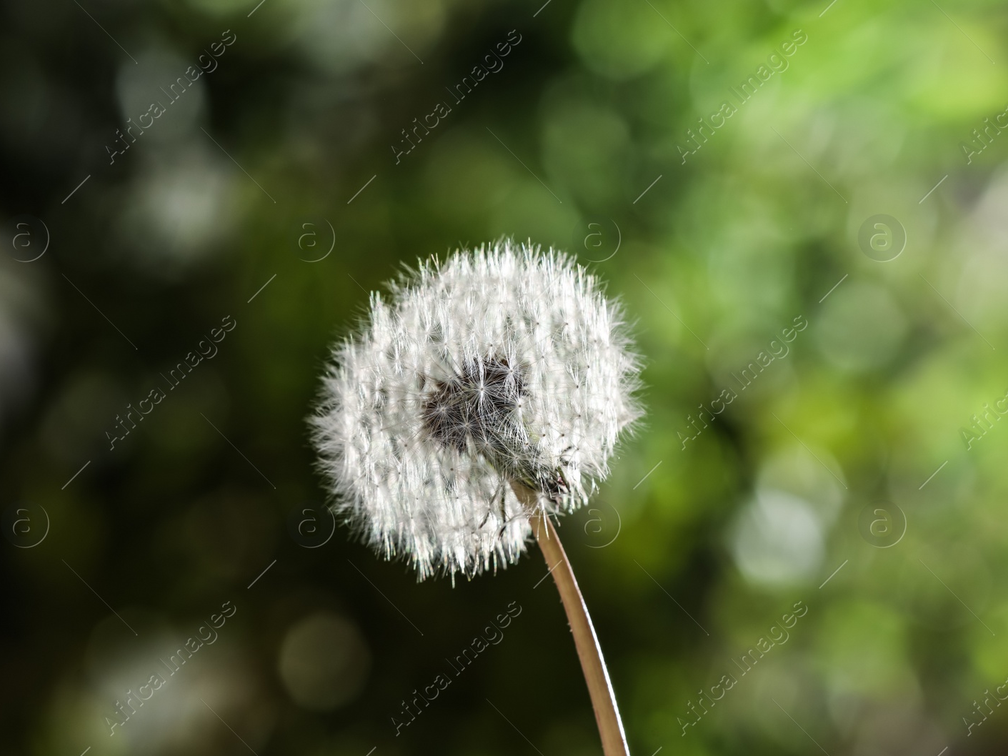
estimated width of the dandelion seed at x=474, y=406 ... 4.3 cm
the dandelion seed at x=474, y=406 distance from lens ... 10.2 cm
